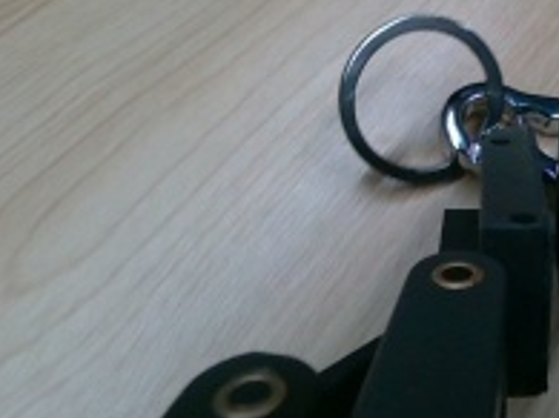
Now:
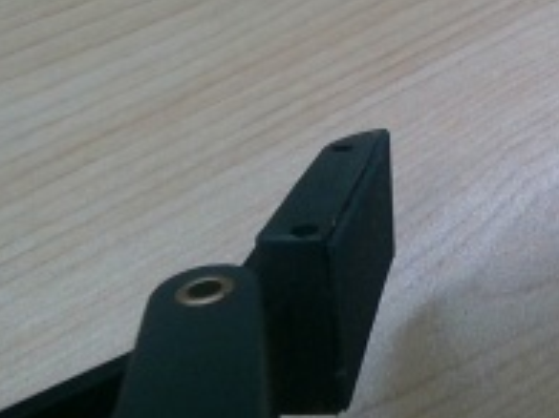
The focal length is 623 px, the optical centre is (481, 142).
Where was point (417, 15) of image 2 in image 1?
out of view
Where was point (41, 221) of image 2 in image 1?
out of view
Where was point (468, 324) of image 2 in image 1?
out of view
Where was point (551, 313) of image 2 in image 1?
out of view
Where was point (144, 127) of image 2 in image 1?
out of view
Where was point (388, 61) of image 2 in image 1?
out of view
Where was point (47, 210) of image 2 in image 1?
out of view
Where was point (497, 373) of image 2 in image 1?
out of view
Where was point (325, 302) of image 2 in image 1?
on the gripper
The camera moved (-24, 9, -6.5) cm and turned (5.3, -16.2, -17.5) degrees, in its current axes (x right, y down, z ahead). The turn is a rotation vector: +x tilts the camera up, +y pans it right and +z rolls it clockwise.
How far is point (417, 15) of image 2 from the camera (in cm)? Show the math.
Same point in image 1: out of view, so can't triangulate
Depth by eye ~ 16.2 cm
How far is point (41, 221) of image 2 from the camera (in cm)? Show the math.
Same point in image 1: out of view, so can't triangulate
Depth by eye ~ 13.1 cm
